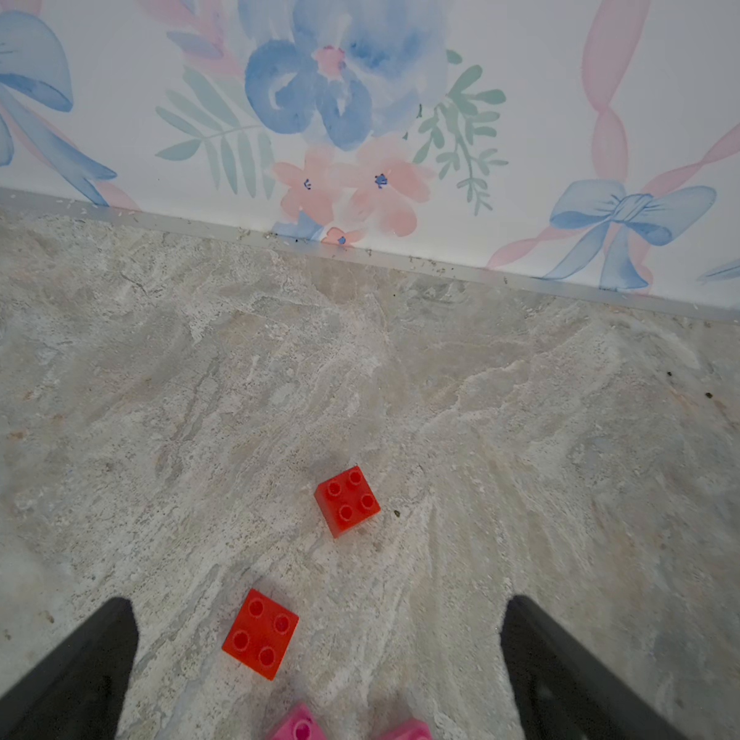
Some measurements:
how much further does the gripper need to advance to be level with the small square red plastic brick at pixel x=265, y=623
approx. 8.3 cm
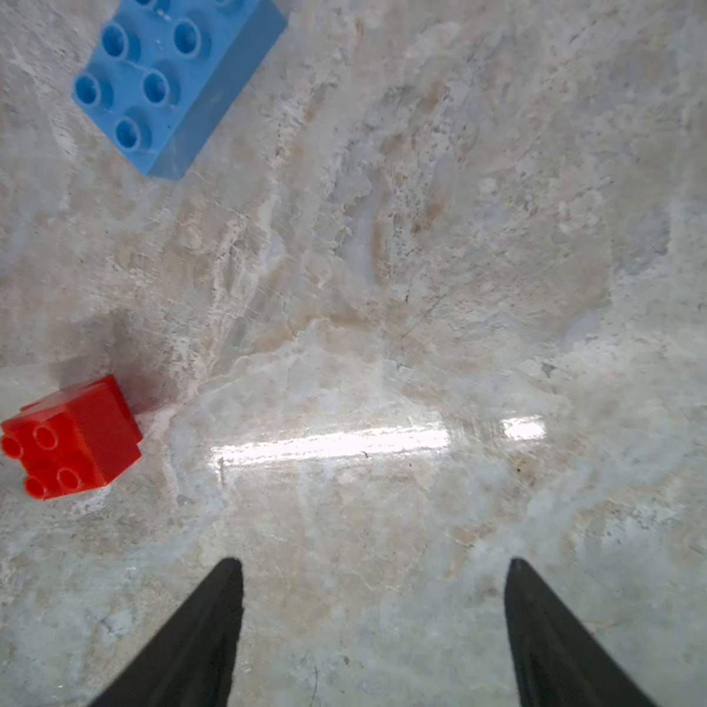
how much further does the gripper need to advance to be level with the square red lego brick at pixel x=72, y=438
approx. 5.0 cm
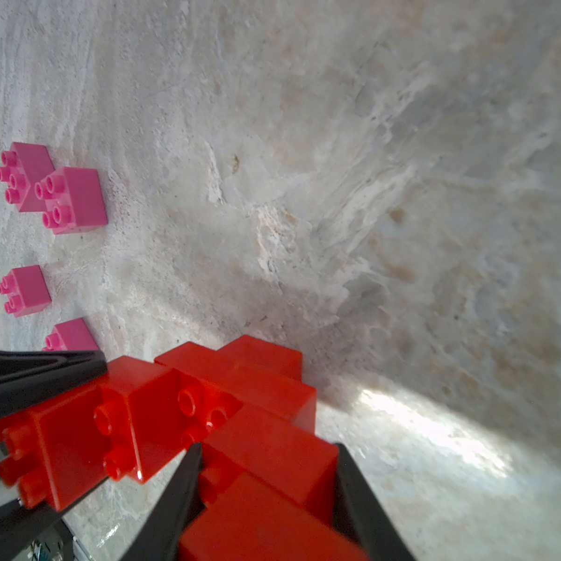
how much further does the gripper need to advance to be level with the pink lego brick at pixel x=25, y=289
approx. 15.9 cm
